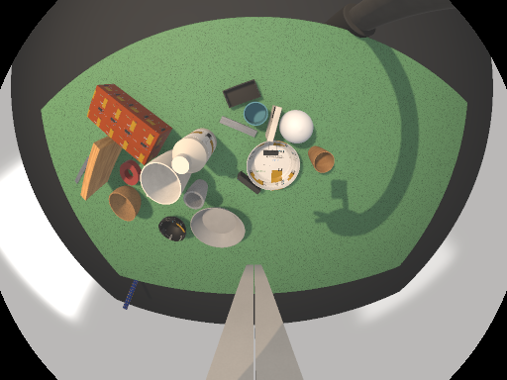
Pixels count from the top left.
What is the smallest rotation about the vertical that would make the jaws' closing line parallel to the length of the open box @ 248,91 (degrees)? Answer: 19
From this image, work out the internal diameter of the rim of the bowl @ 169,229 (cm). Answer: 7.6
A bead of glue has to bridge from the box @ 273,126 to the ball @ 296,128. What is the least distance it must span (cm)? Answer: 0.6
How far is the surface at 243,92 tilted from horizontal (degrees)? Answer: 0
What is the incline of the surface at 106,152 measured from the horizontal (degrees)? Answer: 90
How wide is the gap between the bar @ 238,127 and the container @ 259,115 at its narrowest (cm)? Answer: 1.1
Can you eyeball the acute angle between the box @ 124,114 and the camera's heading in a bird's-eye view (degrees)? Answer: 48
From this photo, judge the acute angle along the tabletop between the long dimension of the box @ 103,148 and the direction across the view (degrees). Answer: 41
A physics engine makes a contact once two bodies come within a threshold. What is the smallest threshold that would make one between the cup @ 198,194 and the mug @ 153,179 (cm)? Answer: 0.8
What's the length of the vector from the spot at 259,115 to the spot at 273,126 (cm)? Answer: 5.5
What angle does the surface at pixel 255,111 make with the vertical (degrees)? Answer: 90
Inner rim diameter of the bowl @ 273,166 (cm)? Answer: 11.1
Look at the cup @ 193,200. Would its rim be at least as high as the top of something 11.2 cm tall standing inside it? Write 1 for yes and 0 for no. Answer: 0
